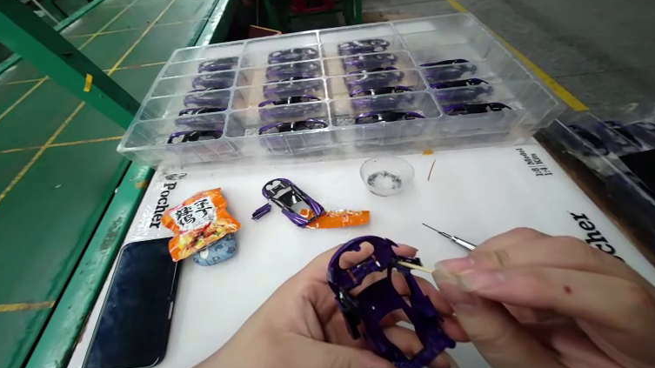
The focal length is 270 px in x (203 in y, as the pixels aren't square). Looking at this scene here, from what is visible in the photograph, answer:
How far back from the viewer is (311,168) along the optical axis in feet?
1.38

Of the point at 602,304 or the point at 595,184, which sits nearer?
the point at 602,304

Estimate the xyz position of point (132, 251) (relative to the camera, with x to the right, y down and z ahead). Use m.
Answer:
(-0.253, 0.113, 0.370)

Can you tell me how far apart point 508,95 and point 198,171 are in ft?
1.67

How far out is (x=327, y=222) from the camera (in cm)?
35.4

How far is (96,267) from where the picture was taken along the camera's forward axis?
0.37 metres

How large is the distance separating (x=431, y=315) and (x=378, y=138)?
275 millimetres

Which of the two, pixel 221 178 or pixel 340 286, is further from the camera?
pixel 221 178

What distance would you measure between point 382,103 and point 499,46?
22.6 cm

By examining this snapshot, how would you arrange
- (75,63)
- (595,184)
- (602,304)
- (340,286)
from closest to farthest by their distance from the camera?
(602,304) → (340,286) → (75,63) → (595,184)

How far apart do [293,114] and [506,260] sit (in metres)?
0.36

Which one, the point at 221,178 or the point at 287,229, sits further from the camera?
the point at 221,178

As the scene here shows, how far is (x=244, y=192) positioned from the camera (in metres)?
0.40

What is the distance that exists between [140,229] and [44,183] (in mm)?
270

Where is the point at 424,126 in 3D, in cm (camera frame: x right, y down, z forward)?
(13.4, -10.8, 37.2)

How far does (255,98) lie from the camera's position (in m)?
0.46

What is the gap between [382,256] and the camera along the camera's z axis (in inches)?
6.55

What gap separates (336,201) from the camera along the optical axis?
1.250 ft

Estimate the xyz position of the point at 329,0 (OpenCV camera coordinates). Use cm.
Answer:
(1.7, -203.8, 205.7)

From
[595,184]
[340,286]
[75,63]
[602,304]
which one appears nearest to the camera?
[602,304]

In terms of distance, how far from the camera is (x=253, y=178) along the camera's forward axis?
422mm

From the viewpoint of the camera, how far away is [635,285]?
10.6 centimetres

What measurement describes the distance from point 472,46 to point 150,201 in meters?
0.64
